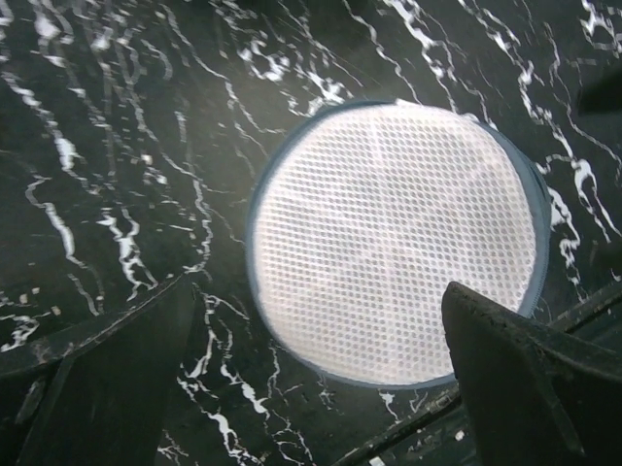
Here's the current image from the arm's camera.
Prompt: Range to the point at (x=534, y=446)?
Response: about 3.2 inches

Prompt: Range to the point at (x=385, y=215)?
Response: about 9.3 inches

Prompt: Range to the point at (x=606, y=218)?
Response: about 14.5 inches

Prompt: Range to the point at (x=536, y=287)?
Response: about 7.9 inches

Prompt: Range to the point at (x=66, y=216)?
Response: about 14.0 inches

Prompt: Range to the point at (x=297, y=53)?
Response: about 14.5 inches

